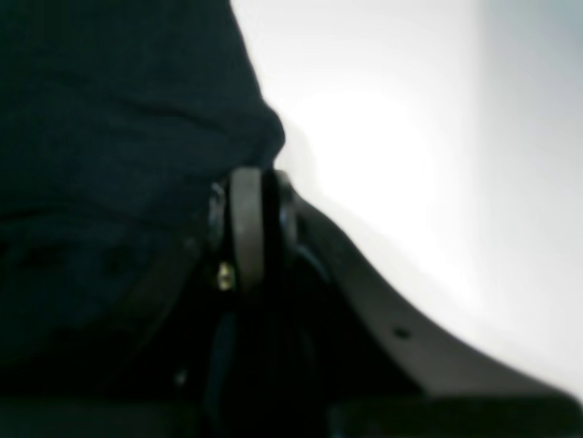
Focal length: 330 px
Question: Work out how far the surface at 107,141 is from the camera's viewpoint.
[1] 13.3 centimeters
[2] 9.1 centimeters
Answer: 1

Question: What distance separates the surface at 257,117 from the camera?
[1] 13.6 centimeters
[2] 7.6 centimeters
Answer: 1

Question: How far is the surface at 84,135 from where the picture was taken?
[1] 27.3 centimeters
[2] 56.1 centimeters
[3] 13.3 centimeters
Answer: 3

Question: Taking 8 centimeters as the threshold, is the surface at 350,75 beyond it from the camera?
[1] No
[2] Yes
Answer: 2

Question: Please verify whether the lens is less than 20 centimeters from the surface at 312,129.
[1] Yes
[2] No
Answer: 1

